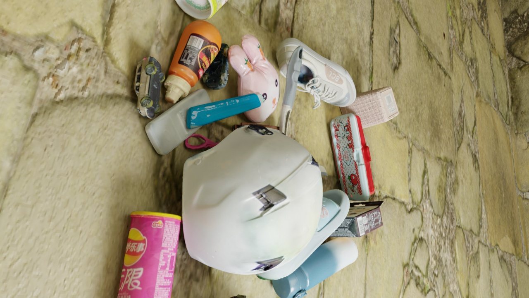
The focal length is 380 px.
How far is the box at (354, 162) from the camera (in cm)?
88.8
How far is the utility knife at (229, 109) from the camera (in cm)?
64.1
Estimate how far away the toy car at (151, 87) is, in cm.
57.1
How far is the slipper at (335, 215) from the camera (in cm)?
71.6
